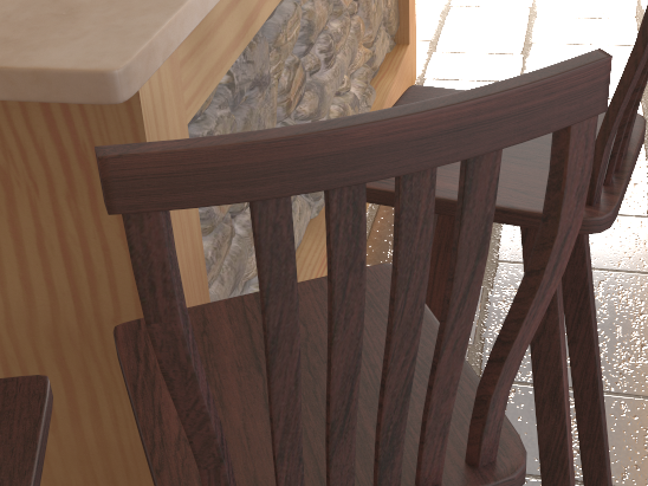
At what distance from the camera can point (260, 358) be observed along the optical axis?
1.27 metres

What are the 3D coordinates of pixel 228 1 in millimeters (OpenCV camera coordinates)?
(-164, -415, 1785)

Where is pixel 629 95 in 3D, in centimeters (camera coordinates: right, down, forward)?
(41, -20, 143)

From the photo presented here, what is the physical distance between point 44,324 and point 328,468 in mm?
849

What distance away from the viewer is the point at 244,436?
1.16 metres

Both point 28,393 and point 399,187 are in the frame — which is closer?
point 399,187

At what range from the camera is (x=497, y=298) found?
2.82 m

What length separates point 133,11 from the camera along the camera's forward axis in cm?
117

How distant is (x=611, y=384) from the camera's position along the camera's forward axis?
8.24ft

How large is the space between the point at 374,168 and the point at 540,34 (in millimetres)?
3803

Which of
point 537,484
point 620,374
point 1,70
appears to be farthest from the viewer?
point 620,374

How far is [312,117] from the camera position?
8.79 ft

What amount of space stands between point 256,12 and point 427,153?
1.24m

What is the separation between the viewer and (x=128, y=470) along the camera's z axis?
6.09 feet

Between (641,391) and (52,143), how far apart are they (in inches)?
61.6

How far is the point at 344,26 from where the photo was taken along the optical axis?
9.69 feet

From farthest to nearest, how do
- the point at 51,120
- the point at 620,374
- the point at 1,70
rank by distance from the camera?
the point at 620,374
the point at 51,120
the point at 1,70

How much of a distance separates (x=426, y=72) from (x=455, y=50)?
0.25 metres

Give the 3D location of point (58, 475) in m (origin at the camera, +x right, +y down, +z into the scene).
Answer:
(-0.49, 0.43, 1.91)

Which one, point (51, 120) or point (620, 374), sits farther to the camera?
point (620, 374)

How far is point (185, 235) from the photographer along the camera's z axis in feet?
5.46

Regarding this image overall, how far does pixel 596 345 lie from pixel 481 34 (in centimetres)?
267

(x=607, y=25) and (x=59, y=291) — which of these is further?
(x=607, y=25)
